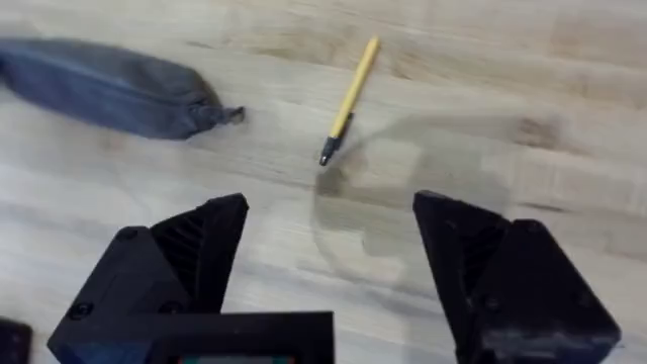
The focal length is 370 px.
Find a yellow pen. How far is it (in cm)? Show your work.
Pixel: (350, 100)
Edge pixels: (324, 165), (377, 37)
Apparent size = √((377 - 324)² + (165 - 37)²) = 139 px
Real size ≈ 14.3 cm
Depth = focal length × real size / apparent size = 370 × 14.3 / 139 = 38.1 cm
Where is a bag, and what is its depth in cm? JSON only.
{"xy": [111, 86], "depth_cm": 34.2}
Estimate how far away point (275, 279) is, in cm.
41.9
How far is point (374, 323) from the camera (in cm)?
40.9
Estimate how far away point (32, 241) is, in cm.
45.1
